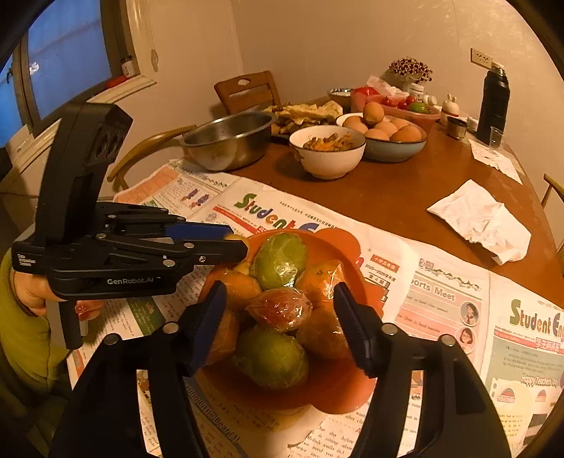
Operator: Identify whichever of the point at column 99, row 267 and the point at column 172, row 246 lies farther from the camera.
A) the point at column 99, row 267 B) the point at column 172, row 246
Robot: B
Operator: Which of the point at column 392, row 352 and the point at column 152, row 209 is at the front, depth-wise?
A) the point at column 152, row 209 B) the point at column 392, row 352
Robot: B
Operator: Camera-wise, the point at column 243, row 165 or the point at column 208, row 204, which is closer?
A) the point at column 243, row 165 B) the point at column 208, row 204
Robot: B
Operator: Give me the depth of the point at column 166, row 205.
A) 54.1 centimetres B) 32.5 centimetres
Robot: B
